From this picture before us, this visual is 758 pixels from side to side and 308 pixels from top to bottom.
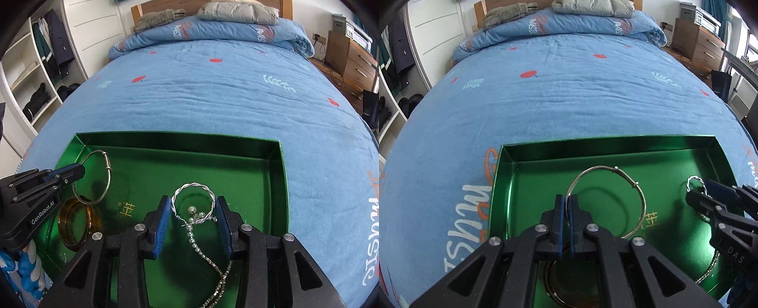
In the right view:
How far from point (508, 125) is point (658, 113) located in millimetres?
260

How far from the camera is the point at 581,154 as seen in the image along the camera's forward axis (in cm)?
16.2

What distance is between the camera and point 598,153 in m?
0.163

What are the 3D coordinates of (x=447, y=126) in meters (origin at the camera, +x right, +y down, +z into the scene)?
(-0.253, -0.060, 0.234)

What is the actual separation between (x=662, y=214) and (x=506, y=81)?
392 millimetres

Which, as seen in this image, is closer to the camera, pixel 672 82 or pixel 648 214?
pixel 648 214

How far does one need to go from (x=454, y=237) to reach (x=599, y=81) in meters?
0.368

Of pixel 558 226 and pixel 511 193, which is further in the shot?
pixel 511 193

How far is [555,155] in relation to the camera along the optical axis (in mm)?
161

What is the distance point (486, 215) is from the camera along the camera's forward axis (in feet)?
0.442

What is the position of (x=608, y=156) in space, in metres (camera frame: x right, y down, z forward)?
(0.046, 0.003, 0.167)

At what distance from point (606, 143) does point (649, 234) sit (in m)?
0.105

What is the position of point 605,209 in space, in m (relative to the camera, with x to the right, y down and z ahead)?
(0.036, 0.054, 0.135)

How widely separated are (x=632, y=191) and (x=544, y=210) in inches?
3.63

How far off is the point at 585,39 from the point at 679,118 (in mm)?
631

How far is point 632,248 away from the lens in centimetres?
6.1

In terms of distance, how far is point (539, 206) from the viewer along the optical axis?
0.460 feet

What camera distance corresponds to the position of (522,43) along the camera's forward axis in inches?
23.88

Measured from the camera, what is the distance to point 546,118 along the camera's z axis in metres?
0.219

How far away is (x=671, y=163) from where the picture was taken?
0.160m

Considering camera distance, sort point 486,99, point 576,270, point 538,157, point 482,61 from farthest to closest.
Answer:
point 482,61 > point 486,99 > point 538,157 > point 576,270

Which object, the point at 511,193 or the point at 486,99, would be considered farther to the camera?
the point at 486,99

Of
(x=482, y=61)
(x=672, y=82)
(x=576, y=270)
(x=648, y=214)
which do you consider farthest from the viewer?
(x=482, y=61)
